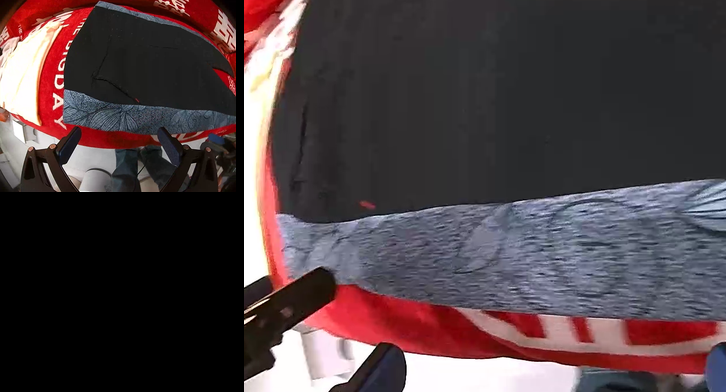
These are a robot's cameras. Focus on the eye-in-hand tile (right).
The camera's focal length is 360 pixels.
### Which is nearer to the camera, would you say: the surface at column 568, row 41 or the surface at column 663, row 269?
the surface at column 663, row 269

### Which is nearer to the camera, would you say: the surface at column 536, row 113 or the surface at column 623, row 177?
the surface at column 623, row 177

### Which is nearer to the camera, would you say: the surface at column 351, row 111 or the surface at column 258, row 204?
the surface at column 351, row 111

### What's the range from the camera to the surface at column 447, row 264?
17.4 cm

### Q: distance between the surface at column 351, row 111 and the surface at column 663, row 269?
21.2 cm

